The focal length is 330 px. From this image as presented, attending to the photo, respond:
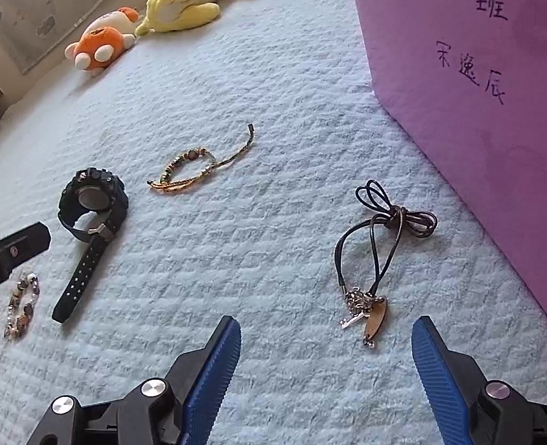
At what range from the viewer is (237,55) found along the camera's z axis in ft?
1.217

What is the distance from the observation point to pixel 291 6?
44.0cm

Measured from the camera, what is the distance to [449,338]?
14.2 cm

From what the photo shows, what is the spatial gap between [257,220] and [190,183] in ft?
0.239

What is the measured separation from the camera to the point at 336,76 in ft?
0.954

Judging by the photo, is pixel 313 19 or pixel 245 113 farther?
pixel 313 19

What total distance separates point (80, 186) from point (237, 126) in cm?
15.1

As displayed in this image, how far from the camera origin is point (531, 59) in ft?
0.233

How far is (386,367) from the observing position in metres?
0.145

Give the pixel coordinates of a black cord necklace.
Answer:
[373, 247]

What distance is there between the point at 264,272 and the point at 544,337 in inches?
6.55

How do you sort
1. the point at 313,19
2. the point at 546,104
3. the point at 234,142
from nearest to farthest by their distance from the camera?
the point at 546,104, the point at 234,142, the point at 313,19

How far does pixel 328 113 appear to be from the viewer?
260 mm

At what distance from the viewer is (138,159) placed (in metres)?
0.312

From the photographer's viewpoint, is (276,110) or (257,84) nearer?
(276,110)

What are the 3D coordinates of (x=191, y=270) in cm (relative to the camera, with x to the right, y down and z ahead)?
(-5.5, 3.1, 21.2)

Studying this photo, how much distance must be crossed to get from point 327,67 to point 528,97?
0.827 feet

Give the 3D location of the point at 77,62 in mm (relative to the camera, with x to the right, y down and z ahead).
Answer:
(-394, -313, 503)
